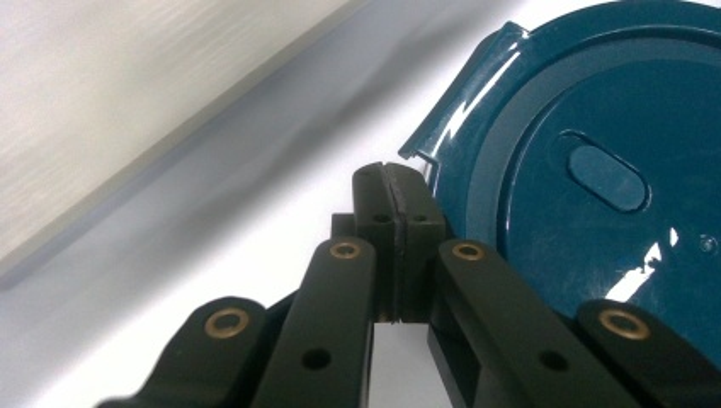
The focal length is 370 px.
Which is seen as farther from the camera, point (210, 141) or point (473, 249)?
point (210, 141)

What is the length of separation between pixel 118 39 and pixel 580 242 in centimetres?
18.8

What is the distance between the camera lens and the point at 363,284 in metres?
0.07

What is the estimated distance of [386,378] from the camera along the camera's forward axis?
0.15m

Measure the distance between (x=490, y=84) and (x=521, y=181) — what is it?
27 millimetres

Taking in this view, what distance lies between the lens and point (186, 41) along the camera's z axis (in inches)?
6.15

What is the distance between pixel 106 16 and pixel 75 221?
0.289 ft

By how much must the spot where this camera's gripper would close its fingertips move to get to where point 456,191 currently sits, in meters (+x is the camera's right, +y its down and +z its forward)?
(0.020, 0.001, -0.012)

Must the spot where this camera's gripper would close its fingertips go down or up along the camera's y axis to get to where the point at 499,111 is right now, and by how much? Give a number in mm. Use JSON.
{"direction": "up", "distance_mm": 20}

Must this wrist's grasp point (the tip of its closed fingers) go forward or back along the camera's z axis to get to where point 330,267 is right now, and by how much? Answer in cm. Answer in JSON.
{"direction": "back", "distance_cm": 3.5}

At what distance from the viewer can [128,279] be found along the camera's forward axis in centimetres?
15.1

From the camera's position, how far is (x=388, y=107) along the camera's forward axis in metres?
0.17

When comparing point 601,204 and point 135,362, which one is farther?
point 135,362

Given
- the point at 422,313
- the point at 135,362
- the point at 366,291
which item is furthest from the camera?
the point at 135,362

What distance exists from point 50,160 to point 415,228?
0.15 meters

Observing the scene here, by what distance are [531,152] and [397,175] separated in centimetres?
3.7

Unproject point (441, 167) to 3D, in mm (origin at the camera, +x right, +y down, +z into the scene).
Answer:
(21, -9, 95)

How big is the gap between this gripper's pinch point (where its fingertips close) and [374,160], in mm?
62

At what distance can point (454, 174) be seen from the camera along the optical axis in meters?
0.10

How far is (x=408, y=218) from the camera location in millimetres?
84

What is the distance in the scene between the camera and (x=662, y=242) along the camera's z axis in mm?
98

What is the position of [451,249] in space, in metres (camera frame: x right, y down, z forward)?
(0.019, 0.009, 0.078)

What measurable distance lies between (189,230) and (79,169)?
47mm

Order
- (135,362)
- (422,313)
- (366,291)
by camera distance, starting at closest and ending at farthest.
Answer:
(366,291), (422,313), (135,362)

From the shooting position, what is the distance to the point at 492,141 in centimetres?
9.7

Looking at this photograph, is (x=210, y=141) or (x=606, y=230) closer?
(x=606, y=230)

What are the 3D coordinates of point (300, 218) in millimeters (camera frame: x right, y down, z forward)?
(-26, 6, 161)
